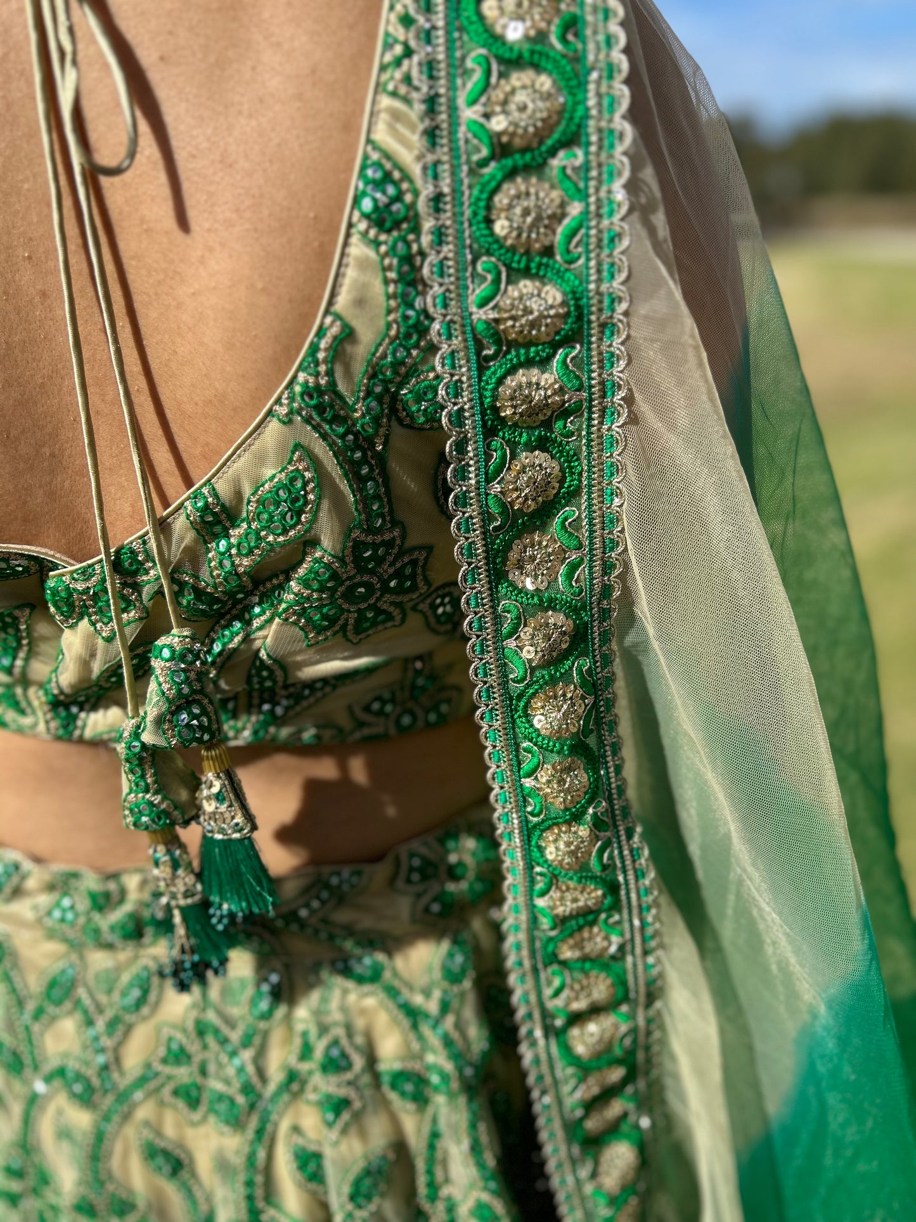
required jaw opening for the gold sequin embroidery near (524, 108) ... 23 millimeters
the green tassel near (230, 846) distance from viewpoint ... 490 millimeters
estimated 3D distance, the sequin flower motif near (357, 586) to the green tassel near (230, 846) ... 97 millimeters
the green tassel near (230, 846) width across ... 18 millimeters
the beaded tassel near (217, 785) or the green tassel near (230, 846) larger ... the beaded tassel
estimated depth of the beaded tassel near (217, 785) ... 484 millimeters
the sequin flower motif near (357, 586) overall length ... 52 millimeters
